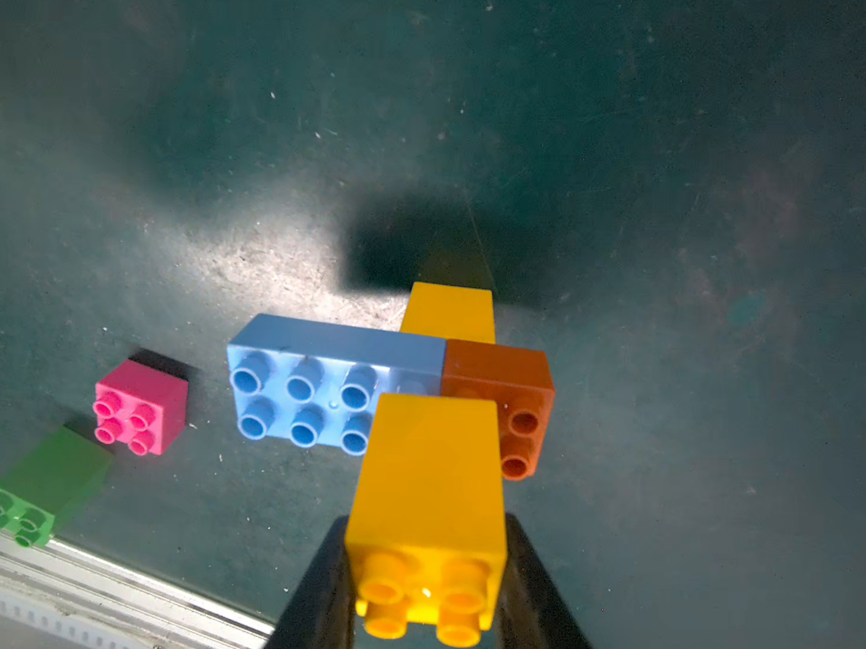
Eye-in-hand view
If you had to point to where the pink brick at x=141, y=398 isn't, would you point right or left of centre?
right

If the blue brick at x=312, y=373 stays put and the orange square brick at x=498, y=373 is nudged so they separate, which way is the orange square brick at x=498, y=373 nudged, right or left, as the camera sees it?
right

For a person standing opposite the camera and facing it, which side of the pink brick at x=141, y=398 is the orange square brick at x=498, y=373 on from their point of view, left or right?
left

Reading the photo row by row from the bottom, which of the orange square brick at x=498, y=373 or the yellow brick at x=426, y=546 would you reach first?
the yellow brick

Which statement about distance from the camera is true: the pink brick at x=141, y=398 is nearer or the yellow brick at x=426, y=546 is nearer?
the yellow brick is nearer

